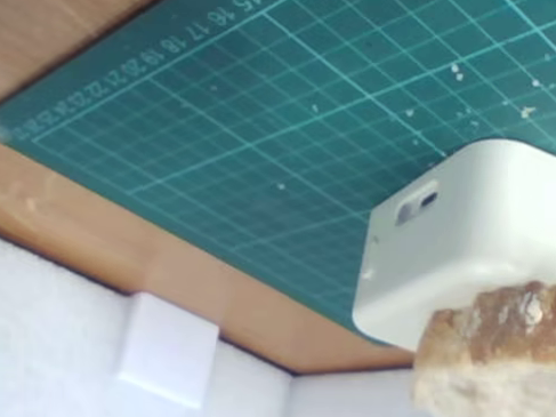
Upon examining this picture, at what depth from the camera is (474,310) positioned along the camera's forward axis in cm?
34.1

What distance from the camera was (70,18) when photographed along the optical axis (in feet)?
1.144

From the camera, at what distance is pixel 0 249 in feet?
1.916

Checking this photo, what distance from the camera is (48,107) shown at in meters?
0.411

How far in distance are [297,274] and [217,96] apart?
183 mm

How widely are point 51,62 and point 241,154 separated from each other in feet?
0.317

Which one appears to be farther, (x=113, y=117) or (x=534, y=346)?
(x=113, y=117)

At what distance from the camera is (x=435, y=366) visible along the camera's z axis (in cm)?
36.0

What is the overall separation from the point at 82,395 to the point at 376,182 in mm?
308

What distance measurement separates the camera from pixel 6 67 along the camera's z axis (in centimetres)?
39.4

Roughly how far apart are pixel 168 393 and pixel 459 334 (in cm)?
34.8

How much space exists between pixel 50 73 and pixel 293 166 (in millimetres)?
120

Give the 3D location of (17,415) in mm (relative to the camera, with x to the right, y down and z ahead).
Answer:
(-178, 141, 567)

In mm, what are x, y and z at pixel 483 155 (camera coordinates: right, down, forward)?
(84, -21, 350)

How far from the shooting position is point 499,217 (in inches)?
13.24

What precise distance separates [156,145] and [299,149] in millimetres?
76

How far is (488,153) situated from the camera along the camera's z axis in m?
0.349

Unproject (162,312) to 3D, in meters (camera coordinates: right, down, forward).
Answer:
(-0.089, 0.080, 0.642)

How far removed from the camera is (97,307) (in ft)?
2.046
